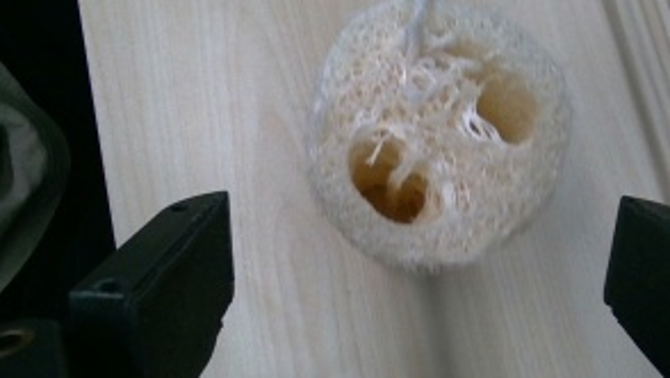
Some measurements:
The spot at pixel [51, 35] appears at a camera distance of 32.5 centimeters.
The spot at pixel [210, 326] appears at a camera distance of 8.9 centimeters.
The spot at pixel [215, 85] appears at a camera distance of 20.4 centimeters.
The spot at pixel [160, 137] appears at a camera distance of 20.5 centimeters.
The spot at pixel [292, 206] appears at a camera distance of 19.4 centimeters.
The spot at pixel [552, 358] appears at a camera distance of 17.4 centimeters.
